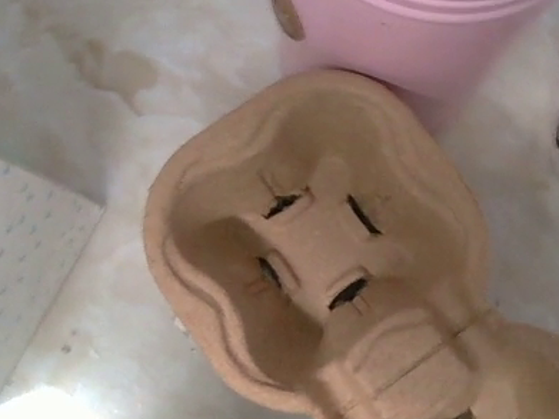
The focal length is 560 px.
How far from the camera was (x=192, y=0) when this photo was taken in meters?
0.300

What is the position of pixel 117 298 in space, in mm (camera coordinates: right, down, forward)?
(-78, 43, 280)

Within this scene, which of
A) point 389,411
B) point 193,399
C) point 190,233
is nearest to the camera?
point 389,411

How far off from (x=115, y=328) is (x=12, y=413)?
0.062 meters

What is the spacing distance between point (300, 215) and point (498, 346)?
93mm

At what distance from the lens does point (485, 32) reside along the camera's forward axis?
0.165 meters

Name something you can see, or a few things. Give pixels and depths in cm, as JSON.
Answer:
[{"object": "carrier", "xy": [313, 275], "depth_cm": 22.9}]

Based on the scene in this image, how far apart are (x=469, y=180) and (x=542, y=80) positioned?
6.7cm

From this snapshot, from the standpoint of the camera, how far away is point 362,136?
20.2 cm

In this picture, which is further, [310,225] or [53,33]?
[53,33]

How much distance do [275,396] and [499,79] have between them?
0.204 m

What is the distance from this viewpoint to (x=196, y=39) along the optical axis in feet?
0.974

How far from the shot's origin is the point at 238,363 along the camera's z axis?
18.6 centimetres

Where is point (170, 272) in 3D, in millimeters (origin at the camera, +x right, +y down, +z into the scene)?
(-36, 21, 193)

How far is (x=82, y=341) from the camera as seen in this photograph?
278 mm

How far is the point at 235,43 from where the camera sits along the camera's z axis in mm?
296

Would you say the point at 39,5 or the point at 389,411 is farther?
the point at 39,5

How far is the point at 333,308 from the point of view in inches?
9.01
